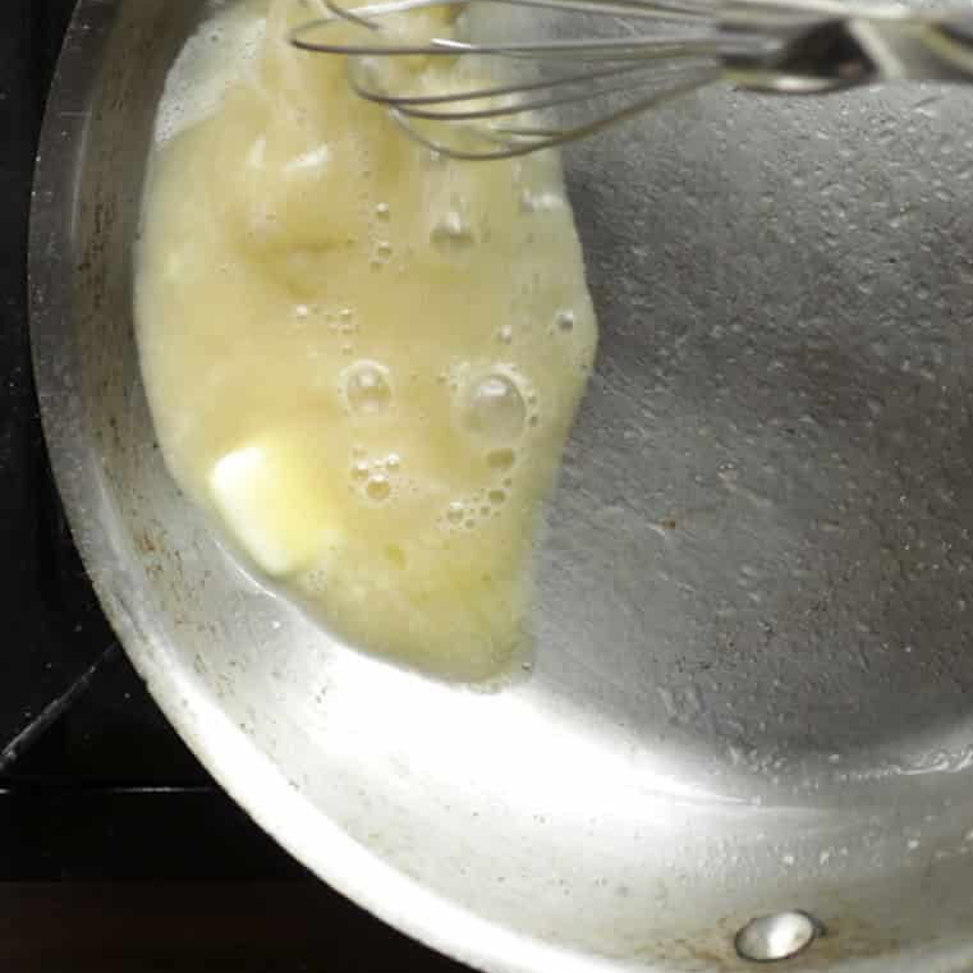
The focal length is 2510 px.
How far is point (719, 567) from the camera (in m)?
0.48
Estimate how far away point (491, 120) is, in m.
0.48
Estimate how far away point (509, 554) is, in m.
0.48
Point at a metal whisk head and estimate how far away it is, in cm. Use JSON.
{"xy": [515, 30], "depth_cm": 48.3}
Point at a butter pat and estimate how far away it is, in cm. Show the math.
Position in the image: (271, 508)
Edges: (229, 453), (315, 561)
Size in the image = sqrt((315 - 229)**2 + (561 - 453)**2) = 138 px
Real size ~ 2.6 cm
Distance from the camera = focal length * real size / size in the image = 2510 * 2.6 / 138 = 47.3 cm
